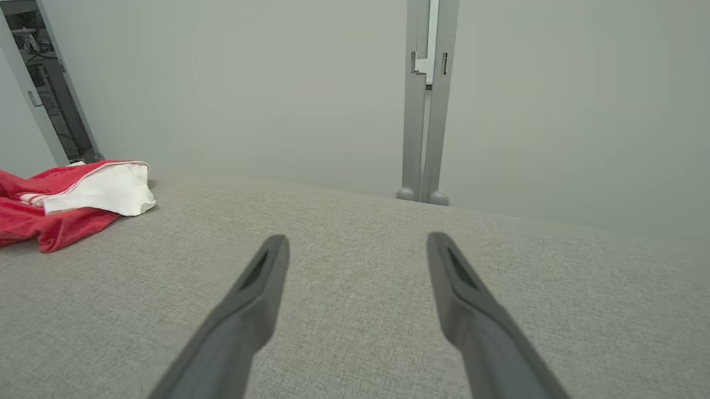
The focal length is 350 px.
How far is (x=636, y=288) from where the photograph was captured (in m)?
0.277

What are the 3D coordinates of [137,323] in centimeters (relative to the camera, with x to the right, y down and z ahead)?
(-16.4, 9.4, 25.1)

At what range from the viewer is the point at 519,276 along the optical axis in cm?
28.8

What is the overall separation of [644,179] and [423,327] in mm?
558

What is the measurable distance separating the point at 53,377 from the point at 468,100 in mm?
644

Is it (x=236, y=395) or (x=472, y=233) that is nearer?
(x=236, y=395)

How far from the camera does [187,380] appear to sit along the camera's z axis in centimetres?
6.0

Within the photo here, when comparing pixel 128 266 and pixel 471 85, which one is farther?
pixel 471 85

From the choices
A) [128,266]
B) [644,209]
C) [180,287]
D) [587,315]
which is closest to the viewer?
[587,315]

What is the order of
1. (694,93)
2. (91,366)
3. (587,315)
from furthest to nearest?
(694,93), (587,315), (91,366)

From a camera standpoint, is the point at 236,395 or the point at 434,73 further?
the point at 434,73

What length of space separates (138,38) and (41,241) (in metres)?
0.662

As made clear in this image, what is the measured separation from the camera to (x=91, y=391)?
8.10 inches

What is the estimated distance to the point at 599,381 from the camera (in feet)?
0.664

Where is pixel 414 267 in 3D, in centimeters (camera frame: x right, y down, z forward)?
(5.1, 5.9, 29.9)

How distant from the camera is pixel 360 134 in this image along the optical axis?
0.722 meters

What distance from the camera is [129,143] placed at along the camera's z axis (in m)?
0.984

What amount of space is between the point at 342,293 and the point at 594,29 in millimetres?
541

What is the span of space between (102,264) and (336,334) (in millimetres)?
243

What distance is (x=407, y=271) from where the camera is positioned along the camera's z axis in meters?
0.294

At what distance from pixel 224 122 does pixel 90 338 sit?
666mm

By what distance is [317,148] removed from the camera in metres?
0.772

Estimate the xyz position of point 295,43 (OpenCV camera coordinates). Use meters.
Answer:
(-0.116, -0.302, 0.685)
